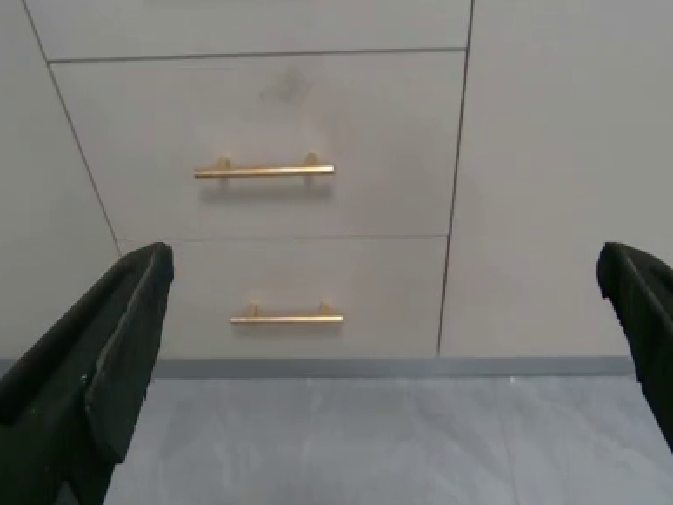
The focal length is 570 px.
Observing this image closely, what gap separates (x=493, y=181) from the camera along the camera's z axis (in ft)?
2.184

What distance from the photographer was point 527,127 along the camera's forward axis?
618 mm

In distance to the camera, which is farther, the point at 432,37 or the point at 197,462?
the point at 197,462

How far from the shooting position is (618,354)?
878mm

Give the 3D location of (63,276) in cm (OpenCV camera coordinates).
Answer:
(-37.2, 3.2, 77.8)

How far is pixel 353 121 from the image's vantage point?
61.3 cm

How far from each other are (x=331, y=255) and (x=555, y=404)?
0.408m

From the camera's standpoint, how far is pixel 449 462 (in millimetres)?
783

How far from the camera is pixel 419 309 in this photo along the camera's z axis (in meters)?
0.818

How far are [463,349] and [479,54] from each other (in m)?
0.474

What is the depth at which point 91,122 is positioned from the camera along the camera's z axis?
0.613 meters

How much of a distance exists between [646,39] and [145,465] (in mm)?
825

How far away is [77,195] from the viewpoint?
26.76 inches

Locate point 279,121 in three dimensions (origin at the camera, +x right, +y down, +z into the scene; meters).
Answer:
(-0.061, -0.140, 0.612)

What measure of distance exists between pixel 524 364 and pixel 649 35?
0.515m

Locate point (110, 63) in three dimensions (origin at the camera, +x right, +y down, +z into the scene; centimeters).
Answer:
(-22.3, -18.7, 56.8)

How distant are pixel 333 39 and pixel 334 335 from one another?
1.488 ft

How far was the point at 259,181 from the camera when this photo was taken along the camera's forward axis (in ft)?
2.183

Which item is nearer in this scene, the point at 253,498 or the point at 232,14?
the point at 232,14

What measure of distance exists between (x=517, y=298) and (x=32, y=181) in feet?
2.111

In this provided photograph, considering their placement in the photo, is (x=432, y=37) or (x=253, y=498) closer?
(x=432, y=37)
